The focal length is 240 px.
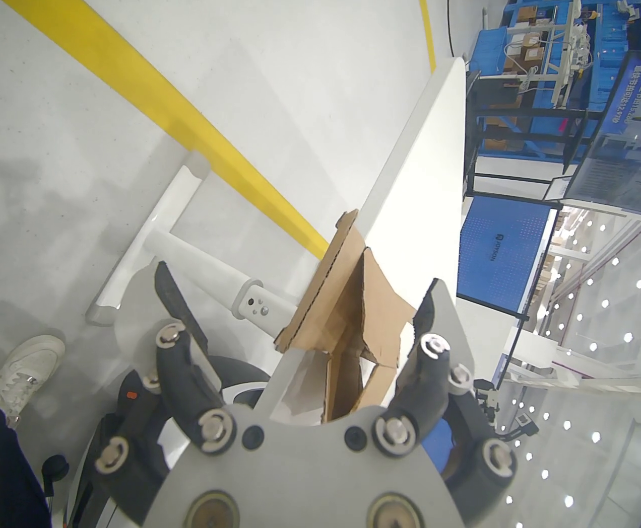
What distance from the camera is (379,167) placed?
4.617 feet

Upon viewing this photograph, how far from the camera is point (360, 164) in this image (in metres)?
1.243

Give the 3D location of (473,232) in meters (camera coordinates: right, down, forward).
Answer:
(2.152, -0.438, 3.449)

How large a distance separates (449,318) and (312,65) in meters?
1.021

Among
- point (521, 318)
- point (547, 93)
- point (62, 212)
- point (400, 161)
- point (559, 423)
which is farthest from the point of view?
point (559, 423)

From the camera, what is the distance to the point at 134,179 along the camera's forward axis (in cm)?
52.1

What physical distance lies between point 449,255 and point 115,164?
0.730 m

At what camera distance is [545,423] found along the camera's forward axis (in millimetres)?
4648

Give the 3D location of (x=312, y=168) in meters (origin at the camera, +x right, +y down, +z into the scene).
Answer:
(-0.032, -0.386, 0.981)

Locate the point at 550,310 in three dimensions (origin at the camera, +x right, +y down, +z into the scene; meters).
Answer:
(4.263, 0.862, 4.421)

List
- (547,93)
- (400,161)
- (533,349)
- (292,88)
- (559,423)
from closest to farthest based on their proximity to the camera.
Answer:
1. (400,161)
2. (292,88)
3. (547,93)
4. (533,349)
5. (559,423)

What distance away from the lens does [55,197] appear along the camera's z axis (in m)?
0.420

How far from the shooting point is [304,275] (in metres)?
1.134

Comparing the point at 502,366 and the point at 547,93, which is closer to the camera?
the point at 547,93

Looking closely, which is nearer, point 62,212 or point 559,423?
point 62,212

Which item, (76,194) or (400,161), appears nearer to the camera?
(400,161)

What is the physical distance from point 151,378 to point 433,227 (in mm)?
320

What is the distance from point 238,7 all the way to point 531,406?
7266 millimetres

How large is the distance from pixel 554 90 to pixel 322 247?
232.0 centimetres

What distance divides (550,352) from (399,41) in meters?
5.080

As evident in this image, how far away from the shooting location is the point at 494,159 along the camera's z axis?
2902 millimetres

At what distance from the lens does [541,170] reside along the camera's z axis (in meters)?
2.692

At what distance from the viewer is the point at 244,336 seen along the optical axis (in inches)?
35.31
